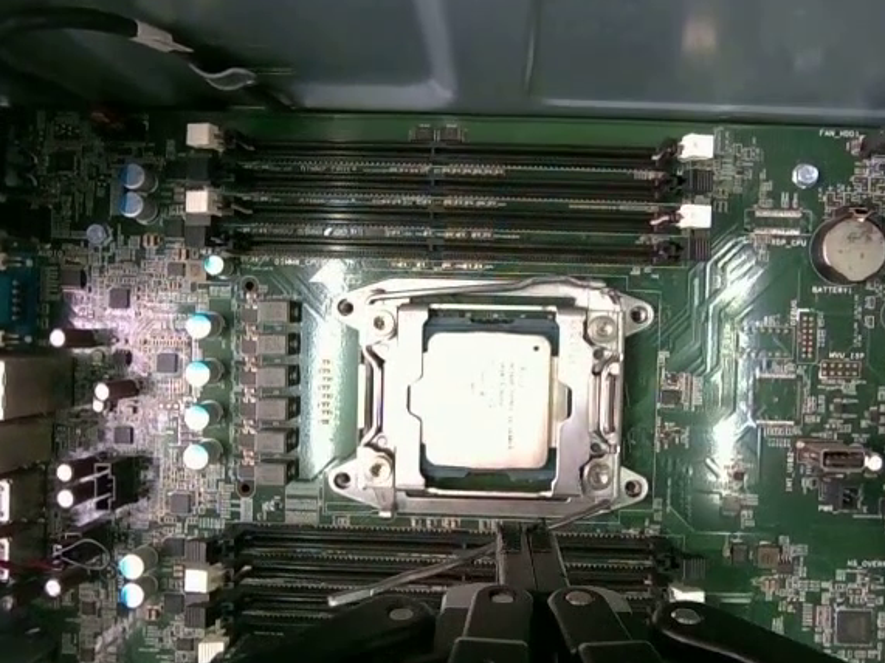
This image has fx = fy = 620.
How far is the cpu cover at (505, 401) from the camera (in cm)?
19.4
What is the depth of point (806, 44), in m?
0.147
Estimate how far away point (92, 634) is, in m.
0.202
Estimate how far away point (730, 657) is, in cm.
9.6
